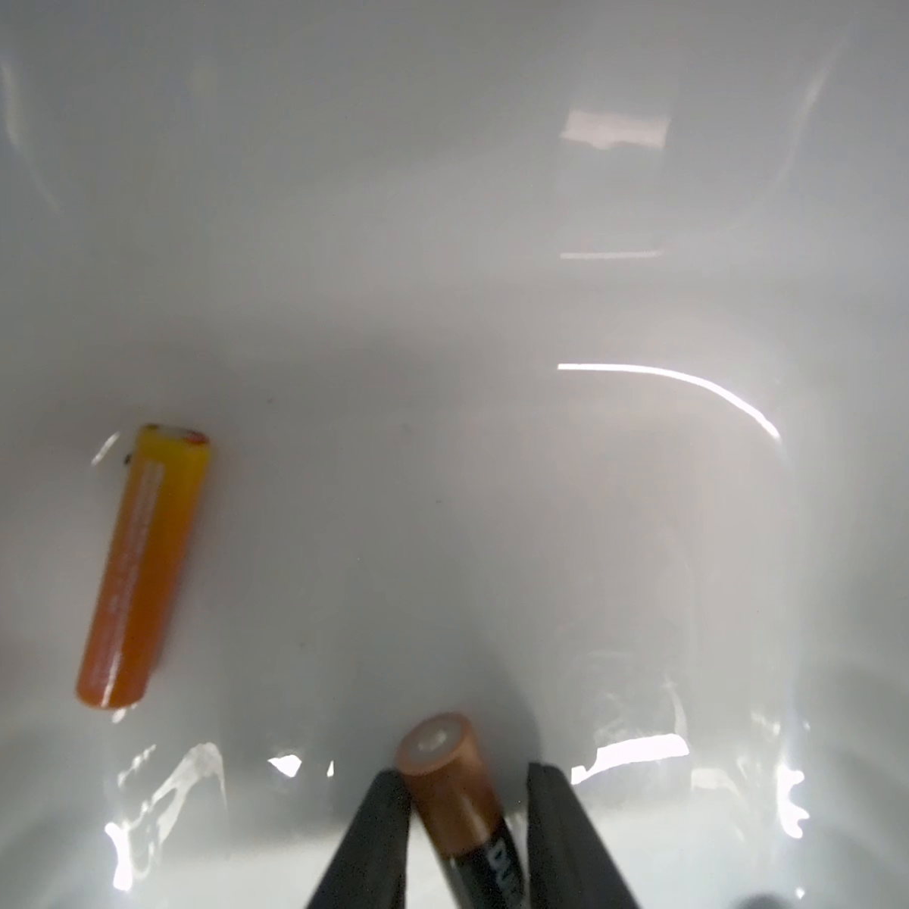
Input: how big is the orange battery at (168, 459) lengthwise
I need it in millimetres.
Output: 44
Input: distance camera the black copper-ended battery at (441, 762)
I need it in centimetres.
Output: 8.3
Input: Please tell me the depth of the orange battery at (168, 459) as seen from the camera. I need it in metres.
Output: 0.077
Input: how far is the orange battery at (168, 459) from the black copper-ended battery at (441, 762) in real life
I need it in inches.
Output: 2.4
